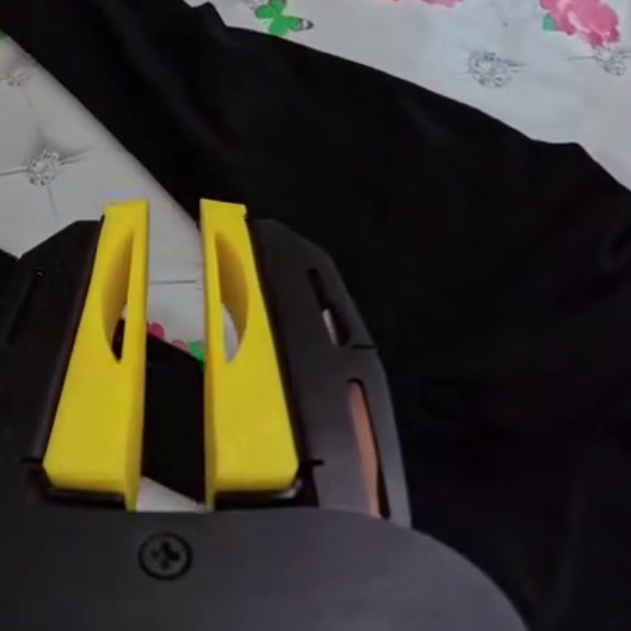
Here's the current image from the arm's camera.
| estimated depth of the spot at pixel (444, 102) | 322 mm. |
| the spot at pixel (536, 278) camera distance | 295 mm. |
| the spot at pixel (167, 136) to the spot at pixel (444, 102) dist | 226 mm. |
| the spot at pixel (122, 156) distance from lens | 325 mm. |
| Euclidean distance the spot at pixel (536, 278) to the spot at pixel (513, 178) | 73 mm. |
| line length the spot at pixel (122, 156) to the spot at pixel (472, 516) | 380 mm. |
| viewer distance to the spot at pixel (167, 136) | 322 mm. |
